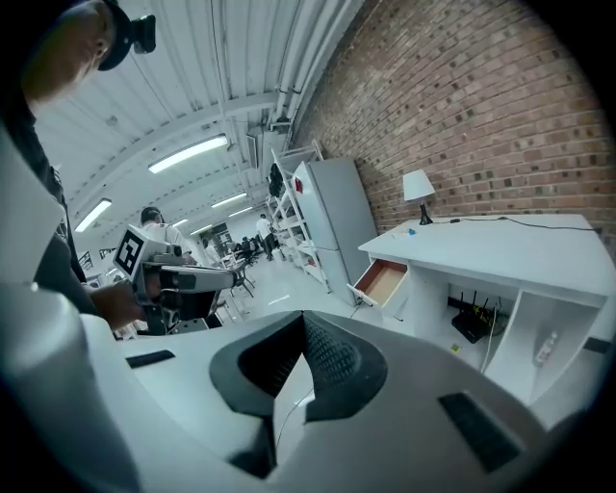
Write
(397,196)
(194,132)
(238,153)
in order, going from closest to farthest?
(397,196)
(194,132)
(238,153)

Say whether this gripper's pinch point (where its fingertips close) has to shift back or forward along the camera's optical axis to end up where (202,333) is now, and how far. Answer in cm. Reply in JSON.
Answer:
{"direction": "back", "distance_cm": 4.6}

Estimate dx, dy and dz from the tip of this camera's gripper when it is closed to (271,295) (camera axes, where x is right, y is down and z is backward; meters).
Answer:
(-0.576, 0.911, -2.349)

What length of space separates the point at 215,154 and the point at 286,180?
2075 mm

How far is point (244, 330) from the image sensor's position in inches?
2.80

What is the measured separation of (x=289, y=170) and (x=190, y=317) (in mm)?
2137

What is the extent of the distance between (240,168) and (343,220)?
10.519 ft

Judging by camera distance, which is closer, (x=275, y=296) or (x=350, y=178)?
(x=350, y=178)

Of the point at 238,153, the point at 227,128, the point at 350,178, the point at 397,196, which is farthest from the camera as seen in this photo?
the point at 238,153

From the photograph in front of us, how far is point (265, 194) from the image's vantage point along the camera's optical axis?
167.21 inches

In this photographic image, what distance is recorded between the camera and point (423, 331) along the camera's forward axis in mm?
757

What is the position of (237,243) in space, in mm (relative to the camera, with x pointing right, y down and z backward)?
(-2012, 65, -4100)

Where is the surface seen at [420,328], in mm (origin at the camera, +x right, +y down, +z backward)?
(778, 593, -737)

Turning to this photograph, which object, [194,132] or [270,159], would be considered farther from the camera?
[270,159]

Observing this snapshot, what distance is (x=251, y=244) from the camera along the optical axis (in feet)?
13.93

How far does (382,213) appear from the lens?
53.51 inches

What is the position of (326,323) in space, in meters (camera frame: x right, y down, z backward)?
(0.014, 0.054, -0.087)

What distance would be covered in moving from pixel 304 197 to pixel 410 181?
0.97m

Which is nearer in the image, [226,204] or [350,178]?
[350,178]

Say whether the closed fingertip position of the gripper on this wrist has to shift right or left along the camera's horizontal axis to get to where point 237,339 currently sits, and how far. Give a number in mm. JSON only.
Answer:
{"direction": "left", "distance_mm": 27}

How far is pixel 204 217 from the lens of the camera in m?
3.96

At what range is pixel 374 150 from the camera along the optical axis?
111.5 centimetres

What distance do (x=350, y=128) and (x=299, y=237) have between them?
6.279ft

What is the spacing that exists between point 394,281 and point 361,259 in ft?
1.92

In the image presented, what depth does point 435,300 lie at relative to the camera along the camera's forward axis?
761 mm

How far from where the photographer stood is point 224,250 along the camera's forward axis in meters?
4.06

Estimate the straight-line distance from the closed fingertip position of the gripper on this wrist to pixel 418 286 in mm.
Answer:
893
